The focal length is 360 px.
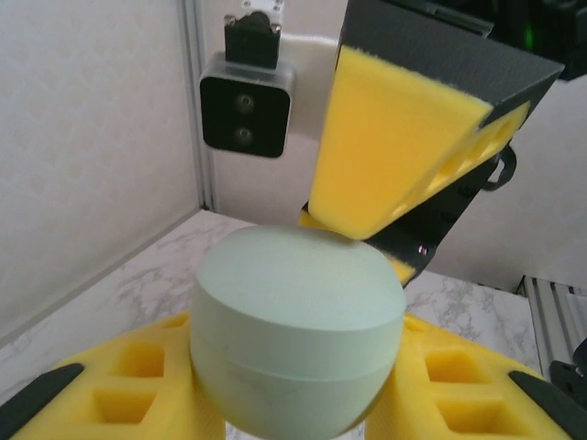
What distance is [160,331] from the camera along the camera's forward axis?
0.233 ft

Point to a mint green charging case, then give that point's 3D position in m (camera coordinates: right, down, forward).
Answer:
(298, 321), at (0.001, 0.014, 0.051)

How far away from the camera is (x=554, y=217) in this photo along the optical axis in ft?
2.018

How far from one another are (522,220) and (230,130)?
0.649 m

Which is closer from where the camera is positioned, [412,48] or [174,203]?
[412,48]

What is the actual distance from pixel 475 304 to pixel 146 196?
0.662 metres

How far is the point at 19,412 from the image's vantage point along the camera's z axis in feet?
0.159

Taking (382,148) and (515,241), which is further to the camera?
(515,241)

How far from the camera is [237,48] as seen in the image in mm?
154

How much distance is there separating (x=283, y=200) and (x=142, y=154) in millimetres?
319

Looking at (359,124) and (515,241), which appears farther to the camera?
(515,241)

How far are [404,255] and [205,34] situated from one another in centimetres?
73.1

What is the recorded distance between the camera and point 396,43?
79 millimetres

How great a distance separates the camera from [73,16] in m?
0.515

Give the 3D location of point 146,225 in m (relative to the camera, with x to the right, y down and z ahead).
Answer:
(-0.312, 0.014, 0.765)

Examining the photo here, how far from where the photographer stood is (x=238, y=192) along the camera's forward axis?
888 mm

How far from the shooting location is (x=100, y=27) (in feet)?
1.825

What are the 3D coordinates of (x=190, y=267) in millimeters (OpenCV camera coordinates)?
(-192, 91, 676)
